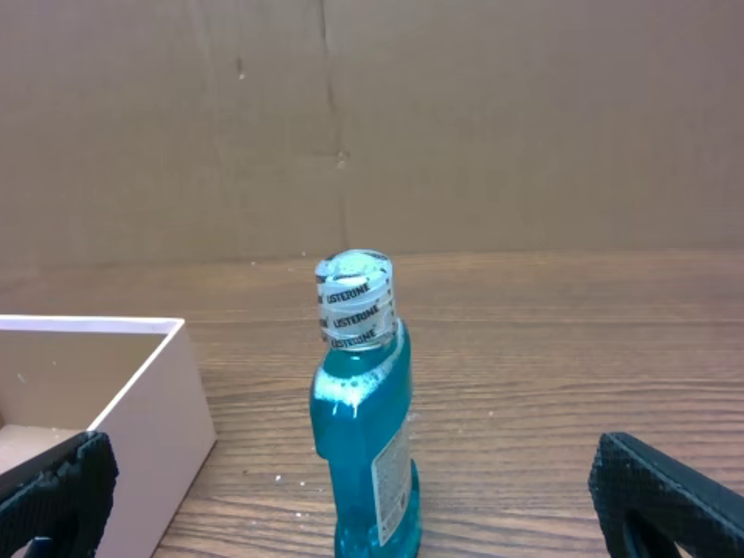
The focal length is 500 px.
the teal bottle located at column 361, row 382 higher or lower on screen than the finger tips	higher
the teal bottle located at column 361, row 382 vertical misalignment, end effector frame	47 mm down
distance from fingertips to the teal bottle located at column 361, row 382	101 mm
